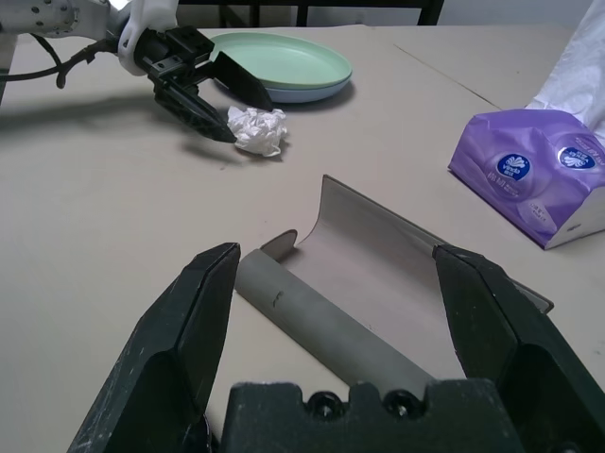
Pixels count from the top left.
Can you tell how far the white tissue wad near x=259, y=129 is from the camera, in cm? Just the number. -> 32.9
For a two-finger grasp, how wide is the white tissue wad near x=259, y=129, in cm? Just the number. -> 5.0
